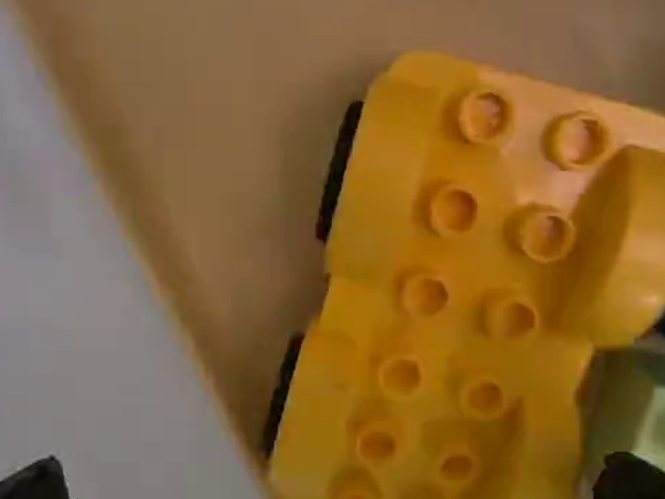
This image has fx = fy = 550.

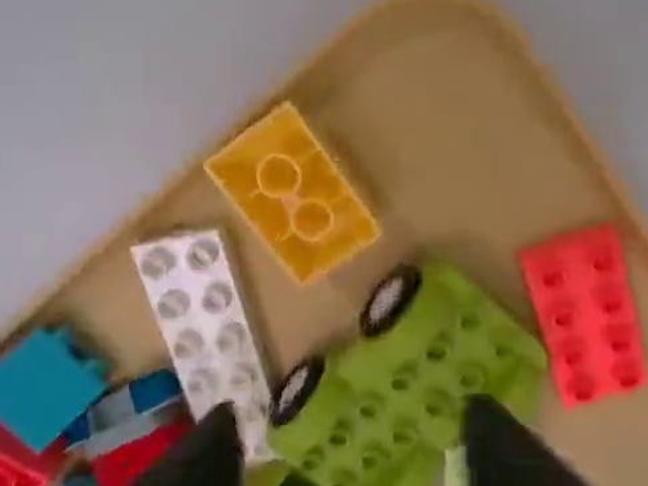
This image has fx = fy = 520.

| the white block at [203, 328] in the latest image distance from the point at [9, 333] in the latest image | 76 millimeters |
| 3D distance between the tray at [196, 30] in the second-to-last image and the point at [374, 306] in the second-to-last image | 72 millimeters |
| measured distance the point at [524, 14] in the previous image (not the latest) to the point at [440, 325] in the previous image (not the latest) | 66 millimeters |
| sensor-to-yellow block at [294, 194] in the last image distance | 161 millimeters |
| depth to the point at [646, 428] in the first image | 110 millimeters |
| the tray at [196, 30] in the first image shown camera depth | 123 millimeters |
